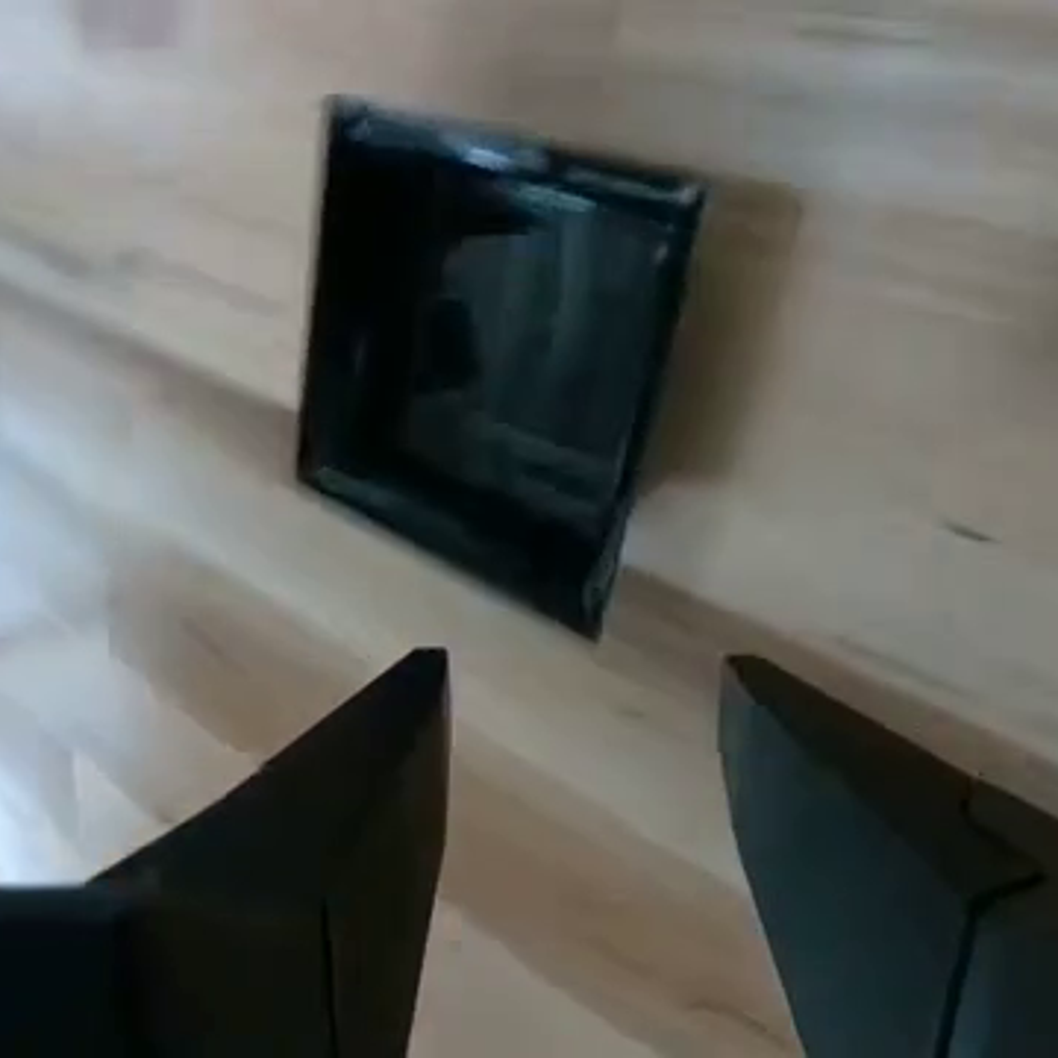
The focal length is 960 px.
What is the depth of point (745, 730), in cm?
9.7
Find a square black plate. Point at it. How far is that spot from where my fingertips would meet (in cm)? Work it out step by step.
Where the fingertips would meet: at (603, 705), depth ≈ 11.0 cm
Square black plate: at (495, 351), depth ≈ 14.7 cm
Ahead = object depth - fingertip depth = 14.7 - 11.0 = 3.7 cm
Right of the fingertips ≈ -1.3 cm
Down from the fingertips ≈ -4.8 cm
Total distance = sqrt(ahead^2 + right^2 + down^2) = sqrt(3.7^2 + (-1.3)^2 + (-4.8)^2) = 6.2 cm
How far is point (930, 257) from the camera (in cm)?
11.2
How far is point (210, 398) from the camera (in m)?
0.201
